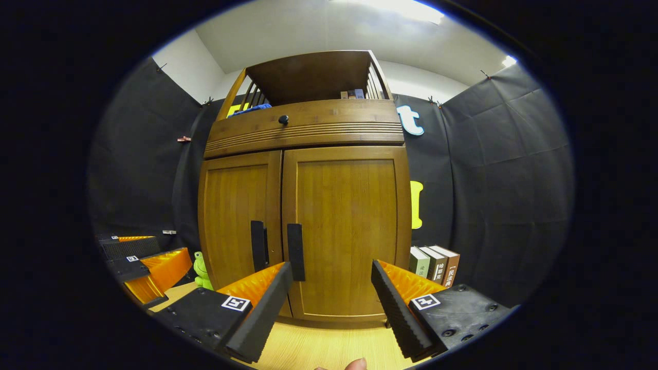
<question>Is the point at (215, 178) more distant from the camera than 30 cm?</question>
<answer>Yes</answer>
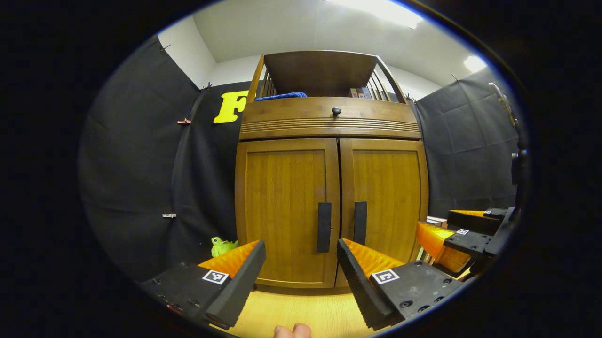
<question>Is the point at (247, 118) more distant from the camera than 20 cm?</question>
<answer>Yes</answer>
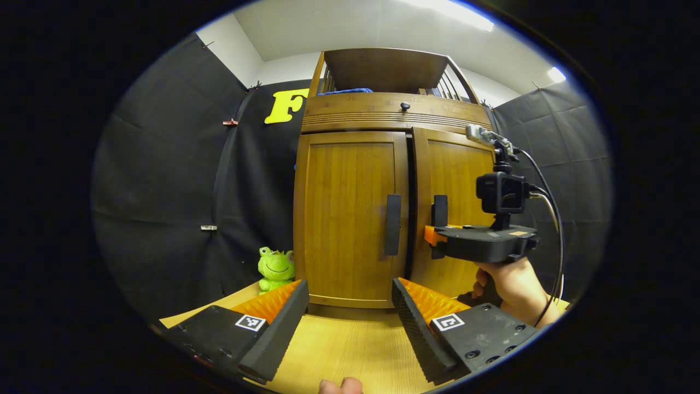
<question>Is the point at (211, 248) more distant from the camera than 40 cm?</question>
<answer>Yes</answer>
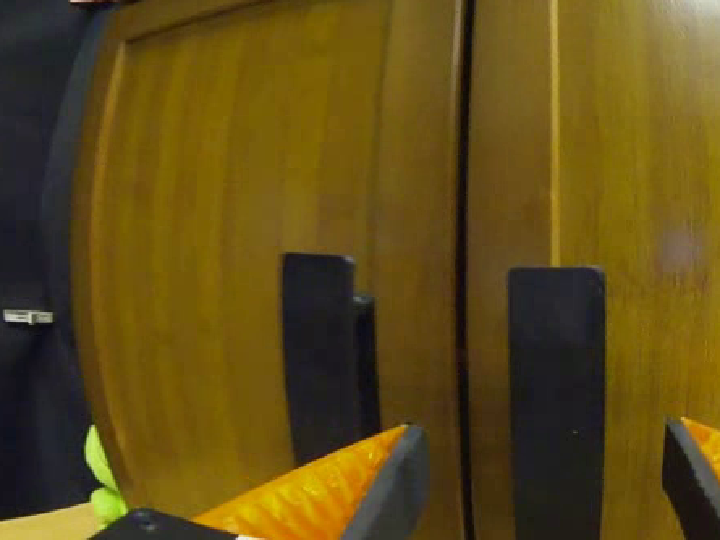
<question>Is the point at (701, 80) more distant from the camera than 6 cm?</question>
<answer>Yes</answer>
